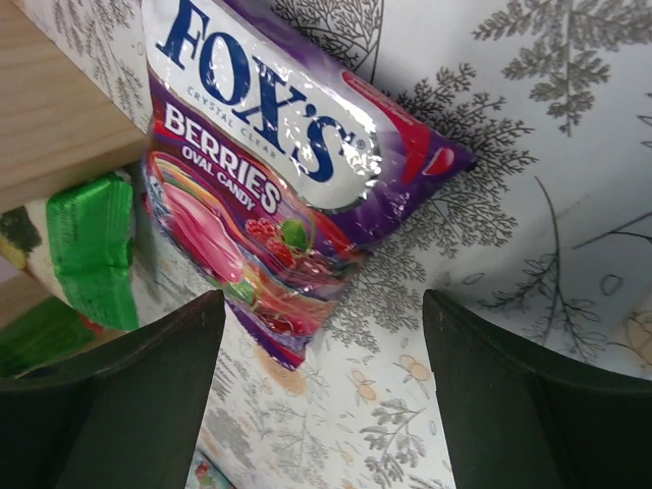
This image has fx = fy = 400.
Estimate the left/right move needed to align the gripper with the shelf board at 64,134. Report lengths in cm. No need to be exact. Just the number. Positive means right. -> -14
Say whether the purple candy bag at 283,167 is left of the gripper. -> Yep.
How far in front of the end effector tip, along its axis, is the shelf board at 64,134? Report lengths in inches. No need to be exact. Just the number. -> 4
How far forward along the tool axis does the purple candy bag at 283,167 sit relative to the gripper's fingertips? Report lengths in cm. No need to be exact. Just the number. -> 2
